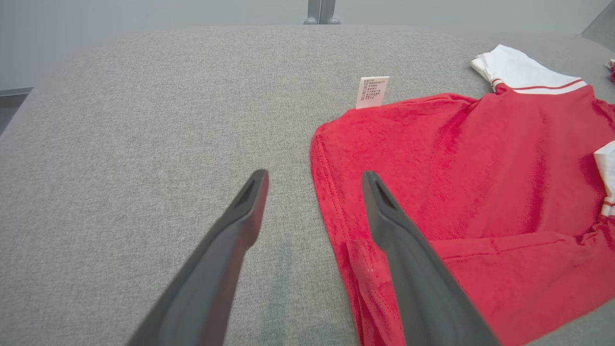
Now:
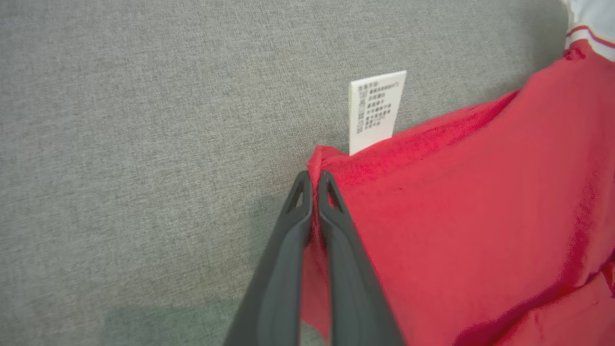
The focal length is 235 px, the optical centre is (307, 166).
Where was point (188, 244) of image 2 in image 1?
[253, 155]
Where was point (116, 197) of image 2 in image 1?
[223, 131]
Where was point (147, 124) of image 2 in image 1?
[243, 105]
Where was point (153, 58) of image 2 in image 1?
[250, 80]
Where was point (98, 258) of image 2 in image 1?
[208, 155]
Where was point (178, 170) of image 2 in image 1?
[254, 124]
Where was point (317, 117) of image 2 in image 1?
[331, 109]
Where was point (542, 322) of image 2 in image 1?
[496, 244]
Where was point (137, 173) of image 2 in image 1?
[235, 123]
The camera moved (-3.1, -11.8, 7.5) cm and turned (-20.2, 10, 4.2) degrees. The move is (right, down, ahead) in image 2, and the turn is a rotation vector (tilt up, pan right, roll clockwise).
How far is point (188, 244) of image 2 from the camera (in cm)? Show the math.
Match in image 1: (253, 155)
Lens distortion: small
With the camera's turn undone = (253, 155) rotated by (20.2, -10, -4.2) degrees = (196, 70)
Disparity in y = 70 - 244 = -174 px
Pixels from centre = 70 - 166 = -96 px
Depth = (focal length * move down - pixels from centre * move ahead) / disparity = (235 * (-11.8) - (-96) * 7.5) / (-174) = (-2773 - (-720)) / (-174) = -2053 / (-174) = 11.8 cm
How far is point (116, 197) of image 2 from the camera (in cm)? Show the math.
Match in image 1: (223, 131)
Lens distortion: small
With the camera's turn undone = (223, 131) rotated by (20.2, -10, -4.2) degrees = (151, 39)
Disparity in y = 39 - 197 = -158 px
Pixels from centre = 39 - 166 = -127 px
Depth = (focal length * move down - pixels from centre * move ahead) / disparity = (235 * (-11.8) - (-127) * 7.5) / (-158) = (-2773 - (-952.5)) / (-158) = -1820.5 / (-158) = 11.5 cm
